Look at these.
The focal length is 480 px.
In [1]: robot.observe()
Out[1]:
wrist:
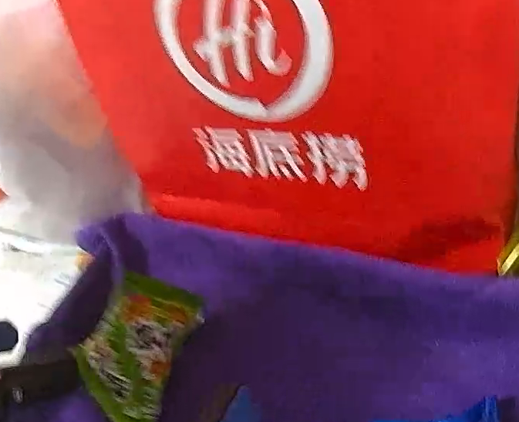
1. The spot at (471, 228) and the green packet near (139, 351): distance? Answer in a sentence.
The real-world distance between the spot at (471, 228) and the green packet near (139, 351) is approximately 176 mm.
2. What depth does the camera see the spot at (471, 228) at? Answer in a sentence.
Judging by eye, the spot at (471, 228) is 209 mm from the camera.
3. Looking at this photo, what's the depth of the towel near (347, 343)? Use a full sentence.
The camera's distance to the towel near (347, 343) comes out to 237 mm.
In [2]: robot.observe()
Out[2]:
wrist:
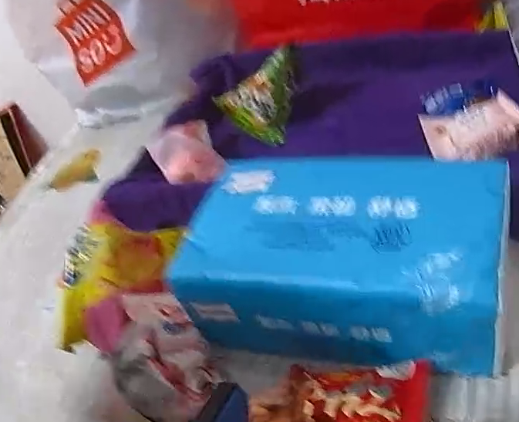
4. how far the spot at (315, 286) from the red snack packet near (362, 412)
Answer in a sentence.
Going straight from the spot at (315, 286) to the red snack packet near (362, 412) covers 54 mm.
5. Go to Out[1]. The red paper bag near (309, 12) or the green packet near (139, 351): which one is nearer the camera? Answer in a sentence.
Weighing the red paper bag near (309, 12) against the green packet near (139, 351) for camera distance, the nearer is the red paper bag.
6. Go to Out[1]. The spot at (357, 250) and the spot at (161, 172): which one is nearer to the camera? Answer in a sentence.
Measured from the camera, the closer of the spot at (357, 250) and the spot at (161, 172) is the spot at (357, 250).
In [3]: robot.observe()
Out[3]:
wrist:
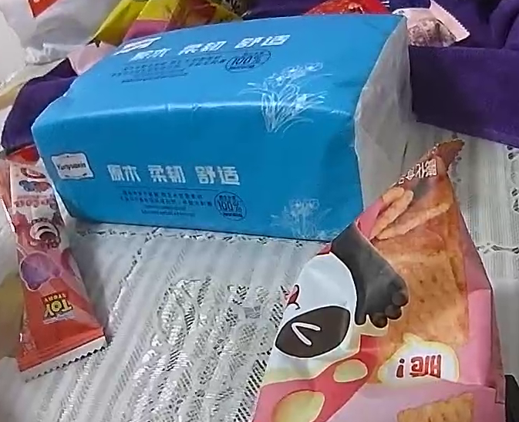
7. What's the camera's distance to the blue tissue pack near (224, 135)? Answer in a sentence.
The distance from the camera to the blue tissue pack near (224, 135) is 160 mm.
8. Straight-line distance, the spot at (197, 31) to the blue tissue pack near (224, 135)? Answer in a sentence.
A string stretched from the spot at (197, 31) to the blue tissue pack near (224, 135) would measure 85 mm.
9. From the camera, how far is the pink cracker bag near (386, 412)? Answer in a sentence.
The pink cracker bag near (386, 412) appears at a camera distance of 71 mm.
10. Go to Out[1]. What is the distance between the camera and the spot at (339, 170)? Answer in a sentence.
The camera is separated from the spot at (339, 170) by 218 mm.
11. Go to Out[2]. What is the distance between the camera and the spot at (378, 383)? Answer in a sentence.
From where the picture was taken, the spot at (378, 383) is about 183 mm away.
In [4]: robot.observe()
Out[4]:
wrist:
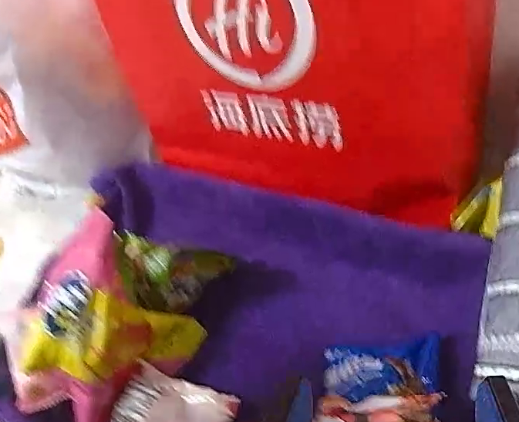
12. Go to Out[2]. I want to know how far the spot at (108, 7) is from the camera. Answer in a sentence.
The spot at (108, 7) lies at roughly 441 mm from the camera.
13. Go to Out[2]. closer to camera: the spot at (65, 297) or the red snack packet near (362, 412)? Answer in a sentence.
Of the spot at (65, 297) and the red snack packet near (362, 412), the camera is closer to the red snack packet near (362, 412).
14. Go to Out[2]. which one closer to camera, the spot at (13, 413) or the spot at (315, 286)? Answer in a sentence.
From the camera's viewpoint, the closer of the spot at (13, 413) and the spot at (315, 286) is the spot at (315, 286).
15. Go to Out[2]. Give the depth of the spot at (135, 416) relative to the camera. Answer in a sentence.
In camera coordinates, the spot at (135, 416) has a depth of 240 mm.
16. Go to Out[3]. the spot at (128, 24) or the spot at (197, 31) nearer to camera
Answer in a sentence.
For the spot at (128, 24) versus the spot at (197, 31), closer to the camera is the spot at (197, 31).
